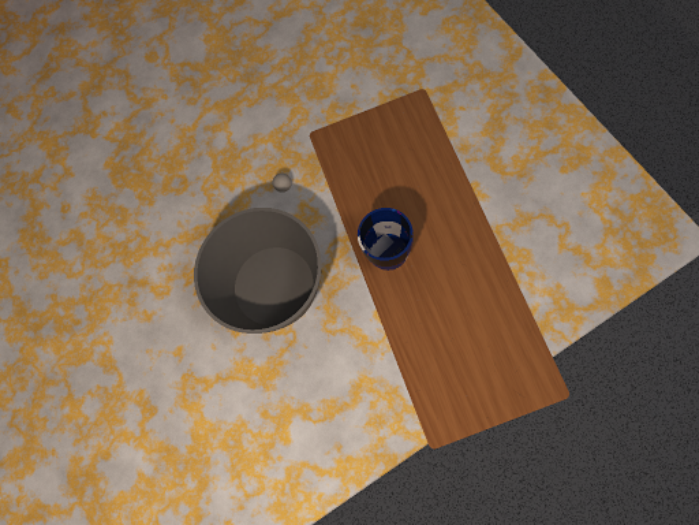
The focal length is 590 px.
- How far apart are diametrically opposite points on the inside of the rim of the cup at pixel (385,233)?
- roughly 6.9cm
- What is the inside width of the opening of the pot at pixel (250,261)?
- roughly 16.5cm
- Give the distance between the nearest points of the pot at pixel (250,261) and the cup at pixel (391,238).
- roughly 5.4cm
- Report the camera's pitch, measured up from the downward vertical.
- roughly 18 degrees
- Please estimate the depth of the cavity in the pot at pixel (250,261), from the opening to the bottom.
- roughly 9.3cm
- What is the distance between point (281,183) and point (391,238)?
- roughly 18.6cm
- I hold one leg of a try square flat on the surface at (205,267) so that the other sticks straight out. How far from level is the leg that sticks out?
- roughly 12 degrees
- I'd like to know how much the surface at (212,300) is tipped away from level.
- roughly 77 degrees
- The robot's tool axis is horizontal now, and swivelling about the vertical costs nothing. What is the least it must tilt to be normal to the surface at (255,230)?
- roughly 14 degrees
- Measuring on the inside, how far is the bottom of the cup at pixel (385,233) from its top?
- roughly 7.5cm
